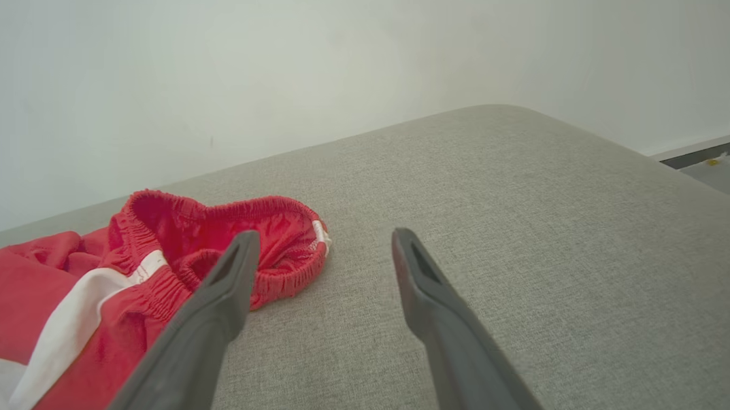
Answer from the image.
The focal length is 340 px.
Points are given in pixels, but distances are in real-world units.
Question: I want to know how far pixel (347, 105) is from pixel (128, 258).
Answer: approx 505 millimeters

Question: I want to know how far pixel (332, 338) is from pixel (682, 106).
Answer: approx 973 millimeters

Question: I want to know how far pixel (134, 334) is from pixel (30, 362).
Answer: approx 50 millimeters

